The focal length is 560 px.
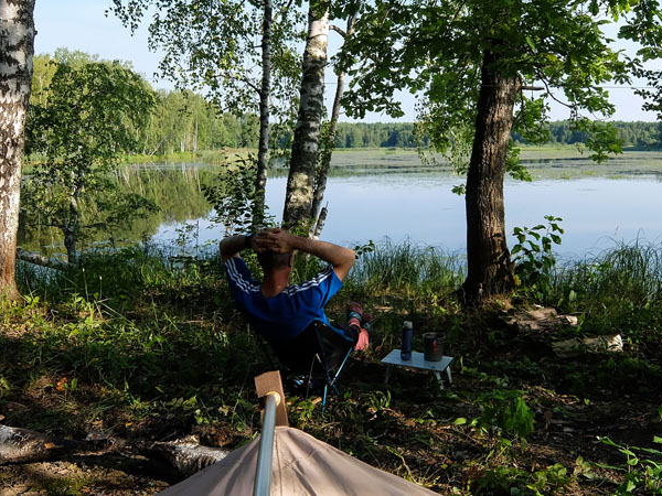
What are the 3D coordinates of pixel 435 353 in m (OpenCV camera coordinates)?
(0.78, 0.79, 4.15)

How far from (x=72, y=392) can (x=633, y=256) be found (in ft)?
21.2

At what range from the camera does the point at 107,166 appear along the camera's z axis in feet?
35.5

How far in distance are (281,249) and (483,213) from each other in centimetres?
338

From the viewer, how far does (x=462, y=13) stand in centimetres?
751

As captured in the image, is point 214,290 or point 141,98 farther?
point 141,98

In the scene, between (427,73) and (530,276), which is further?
(427,73)

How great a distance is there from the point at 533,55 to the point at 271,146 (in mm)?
7276

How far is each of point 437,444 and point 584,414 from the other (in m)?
1.20

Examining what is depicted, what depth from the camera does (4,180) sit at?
5.38 meters

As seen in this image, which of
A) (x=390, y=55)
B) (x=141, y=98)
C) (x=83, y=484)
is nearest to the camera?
(x=83, y=484)

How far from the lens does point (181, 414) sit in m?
3.76

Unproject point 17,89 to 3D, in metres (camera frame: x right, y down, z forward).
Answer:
(-2.90, -1.47, 5.38)

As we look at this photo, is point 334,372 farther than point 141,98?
No

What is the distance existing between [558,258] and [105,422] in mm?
7977

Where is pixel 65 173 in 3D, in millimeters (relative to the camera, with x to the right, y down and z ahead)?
(-4645, -1310, 10156)

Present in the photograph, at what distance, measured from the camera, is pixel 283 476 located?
3.31 ft

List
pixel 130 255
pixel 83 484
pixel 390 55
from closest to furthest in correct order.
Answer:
1. pixel 83 484
2. pixel 390 55
3. pixel 130 255

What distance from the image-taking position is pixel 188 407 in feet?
12.6

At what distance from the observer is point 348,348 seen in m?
3.54

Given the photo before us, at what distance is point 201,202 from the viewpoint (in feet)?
76.6

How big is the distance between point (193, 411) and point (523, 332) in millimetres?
2998

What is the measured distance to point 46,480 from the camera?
3.08 meters
